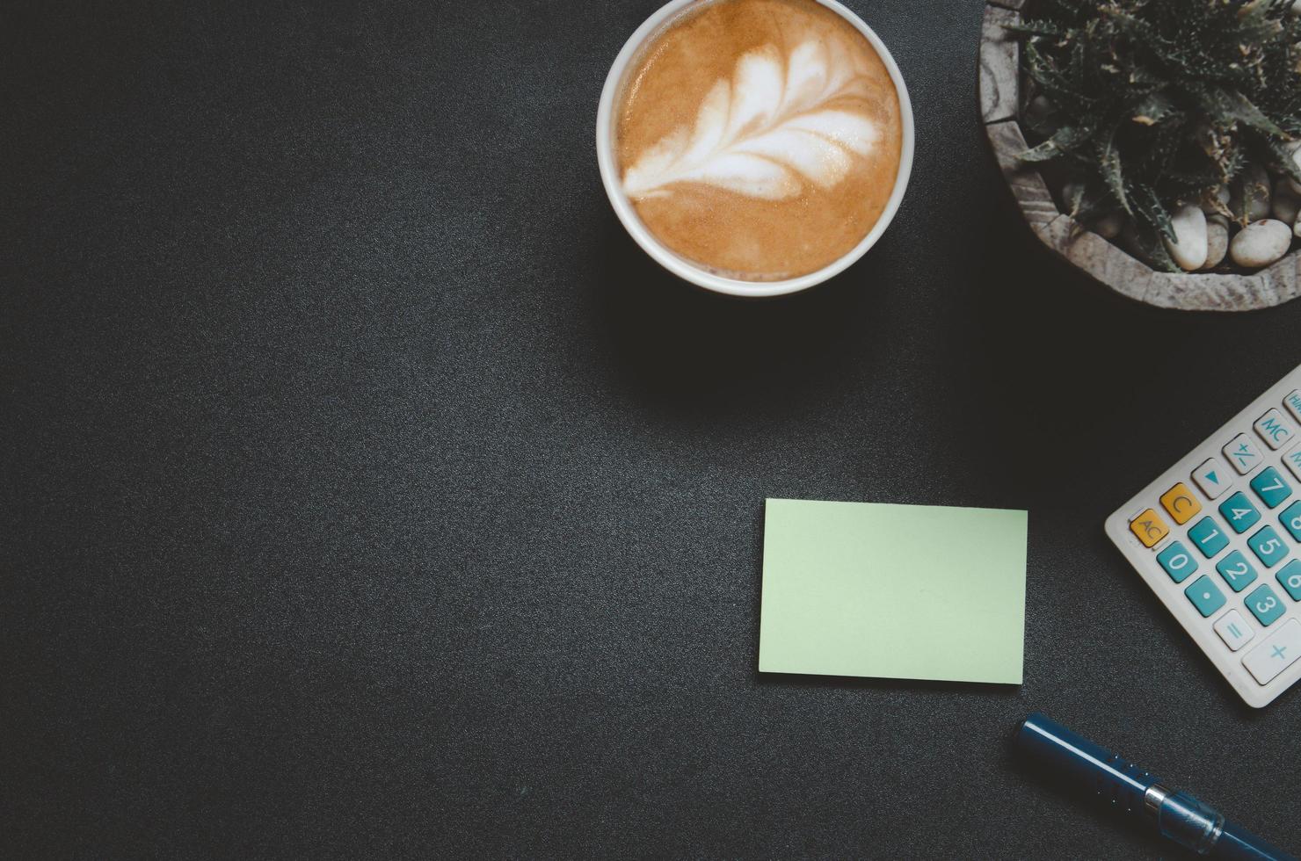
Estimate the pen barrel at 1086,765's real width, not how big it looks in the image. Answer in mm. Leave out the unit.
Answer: 13
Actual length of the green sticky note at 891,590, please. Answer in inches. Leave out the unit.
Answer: 3.0
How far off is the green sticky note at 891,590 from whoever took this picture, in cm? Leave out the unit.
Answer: 39.1
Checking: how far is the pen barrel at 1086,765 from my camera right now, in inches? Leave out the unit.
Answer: 15.0
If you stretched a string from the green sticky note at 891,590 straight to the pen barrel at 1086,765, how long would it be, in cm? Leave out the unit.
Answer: 7.3
